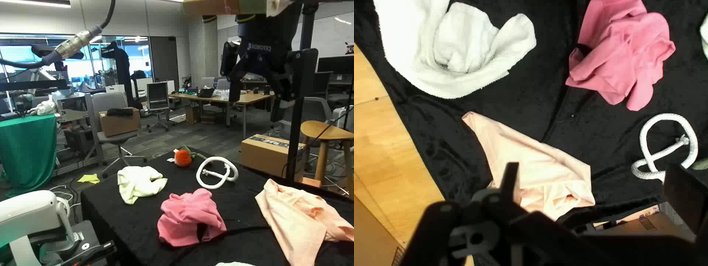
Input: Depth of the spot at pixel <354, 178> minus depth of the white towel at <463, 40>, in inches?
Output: The gap is 3.3 in.
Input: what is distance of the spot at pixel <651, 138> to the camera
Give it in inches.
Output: Around 24.0 in.
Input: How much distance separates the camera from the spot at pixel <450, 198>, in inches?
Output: That's 22.8 in.
